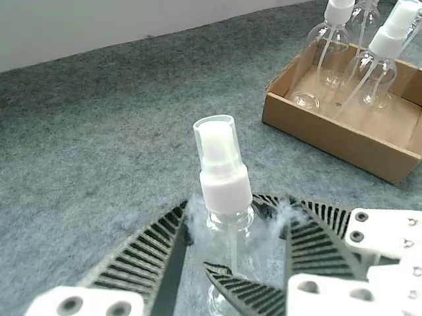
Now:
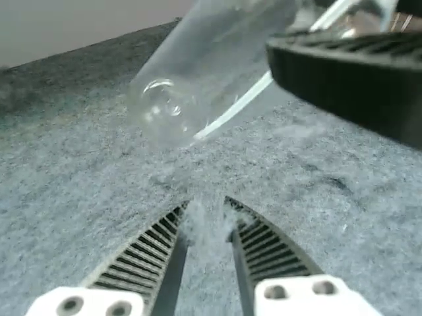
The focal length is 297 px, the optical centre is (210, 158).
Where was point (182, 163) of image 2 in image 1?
[146, 207]
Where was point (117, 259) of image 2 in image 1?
on the gripper
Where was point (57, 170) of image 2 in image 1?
[18, 210]
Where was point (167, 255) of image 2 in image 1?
on the gripper
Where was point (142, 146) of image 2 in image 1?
[107, 185]
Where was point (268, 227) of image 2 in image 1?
on the gripper
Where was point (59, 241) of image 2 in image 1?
[20, 291]
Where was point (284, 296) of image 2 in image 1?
on the gripper
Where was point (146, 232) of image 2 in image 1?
on the gripper
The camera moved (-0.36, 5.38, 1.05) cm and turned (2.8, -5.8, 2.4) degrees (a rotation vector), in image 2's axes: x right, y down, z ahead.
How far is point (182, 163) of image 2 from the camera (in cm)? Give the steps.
Match in image 1: (146, 207)
Lens distortion: small
Without the rotation = (146, 207) rotated by (-2.8, 5.8, -2.4) degrees = (179, 223)
Shift in y = 223 - 163 = 60 px
Pixels from centre = 223 - 158 = 65 px
Depth = (focal length * move down - pixels from centre * move ahead) / shift = (297 * 5.38 - 65 * 1.05) / 60 = (1597.86 - 68.25) / 60 = 1529.61 / 60 = 25.5 cm
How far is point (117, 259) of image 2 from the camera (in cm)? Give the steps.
Match in image 1: it moves with the camera, so can't triangulate
Depth ≈ 9.2 cm
